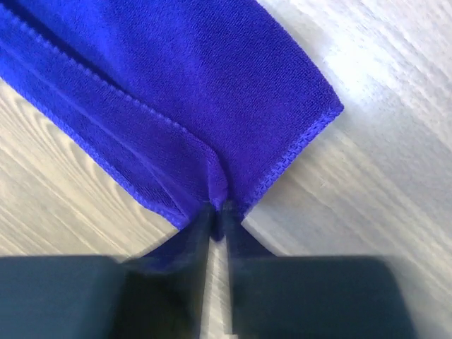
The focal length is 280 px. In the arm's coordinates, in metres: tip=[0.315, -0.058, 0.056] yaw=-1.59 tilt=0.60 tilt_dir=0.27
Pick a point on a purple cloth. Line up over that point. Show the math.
Purple cloth: pixel (192, 98)
Spot straight below the gripper: (222, 198)
Gap right in the picture ≈ -0.018 m
Gap up in the picture ≈ 0.056 m
Picture right, in the arm's axes = (cos(yaw), sin(yaw)) = (cos(-1.59), sin(-1.59)) = (-0.019, -1.000)
Picture up, in the arm's axes = (-sin(yaw), cos(yaw)) = (1.000, -0.019)
Move = gap right × picture right + gap up × picture up = -0.018 × (-0.019, -1.000) + 0.056 × (1.000, -0.019) = (0.056, 0.017) m
Target = tip + move = (0.315, -0.058) + (0.056, 0.017) = (0.371, -0.041) m
Distance to move = √(0.056² + 0.017²) = 0.059 m
Lined up already (within 0.02 m)? 0.059 ≥ 0.02, so no
